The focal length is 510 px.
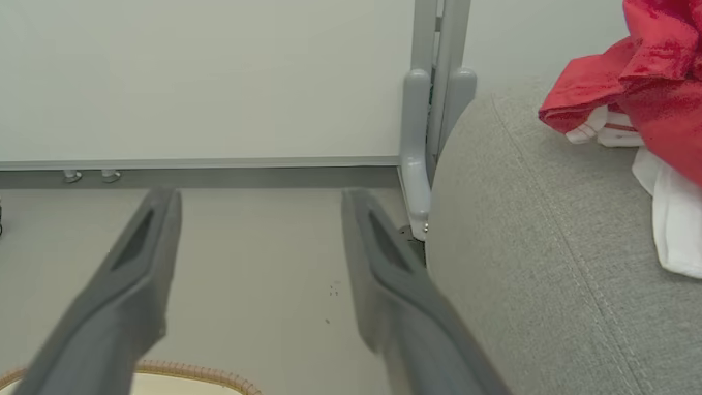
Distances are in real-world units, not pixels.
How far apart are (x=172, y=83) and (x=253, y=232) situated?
290 mm

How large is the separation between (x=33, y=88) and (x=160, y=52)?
10.12 inches

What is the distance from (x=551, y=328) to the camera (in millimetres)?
332

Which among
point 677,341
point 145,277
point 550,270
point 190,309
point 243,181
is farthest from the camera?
point 243,181

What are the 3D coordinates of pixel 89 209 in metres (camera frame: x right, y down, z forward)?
(-0.495, 0.027, 0.895)

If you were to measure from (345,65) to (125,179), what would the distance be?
1.668 feet

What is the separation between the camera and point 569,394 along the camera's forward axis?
0.997 ft

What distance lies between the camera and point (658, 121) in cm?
34.2

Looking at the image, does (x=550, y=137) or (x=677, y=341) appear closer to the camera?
(x=677, y=341)

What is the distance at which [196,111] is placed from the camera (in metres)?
0.843

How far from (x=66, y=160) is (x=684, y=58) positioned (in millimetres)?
924

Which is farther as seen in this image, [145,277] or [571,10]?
[571,10]

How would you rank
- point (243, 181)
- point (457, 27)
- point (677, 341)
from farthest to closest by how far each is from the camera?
1. point (243, 181)
2. point (457, 27)
3. point (677, 341)

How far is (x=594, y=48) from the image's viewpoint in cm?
81.1

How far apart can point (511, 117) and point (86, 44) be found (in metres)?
0.662

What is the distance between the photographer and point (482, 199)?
0.457 metres

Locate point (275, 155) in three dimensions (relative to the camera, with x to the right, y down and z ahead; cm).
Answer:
(-13.5, -7.5, 90.3)

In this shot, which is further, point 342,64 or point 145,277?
point 342,64

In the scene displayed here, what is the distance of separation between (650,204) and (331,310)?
17.73 inches

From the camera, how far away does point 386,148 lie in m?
0.903

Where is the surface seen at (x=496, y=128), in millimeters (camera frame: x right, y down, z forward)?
(129, -63, 494)

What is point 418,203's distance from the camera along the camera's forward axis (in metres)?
0.813

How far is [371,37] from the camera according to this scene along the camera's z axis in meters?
0.789
